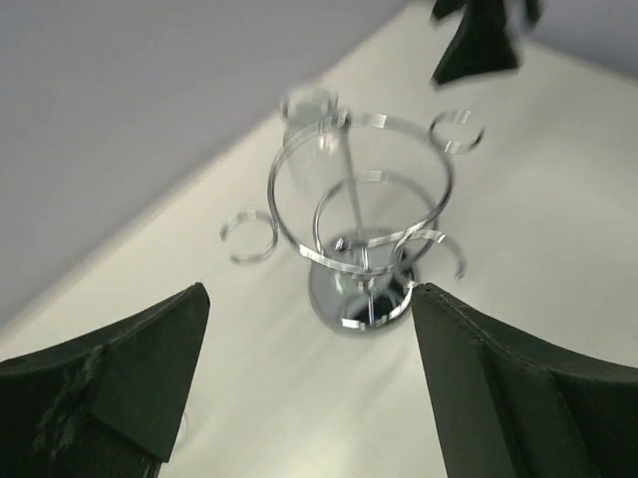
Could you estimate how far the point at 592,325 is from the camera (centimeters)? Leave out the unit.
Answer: 44.9
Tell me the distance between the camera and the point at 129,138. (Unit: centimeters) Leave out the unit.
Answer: 55.0
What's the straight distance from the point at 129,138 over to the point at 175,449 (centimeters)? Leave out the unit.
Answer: 41.4
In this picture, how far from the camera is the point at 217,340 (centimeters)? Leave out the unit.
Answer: 50.4
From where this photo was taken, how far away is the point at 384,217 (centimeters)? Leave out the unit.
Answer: 55.3
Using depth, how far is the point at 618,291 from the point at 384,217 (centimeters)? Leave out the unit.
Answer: 29.8
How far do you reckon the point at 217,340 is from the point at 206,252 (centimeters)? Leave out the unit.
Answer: 13.3
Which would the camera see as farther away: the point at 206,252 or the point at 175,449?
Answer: point at 206,252
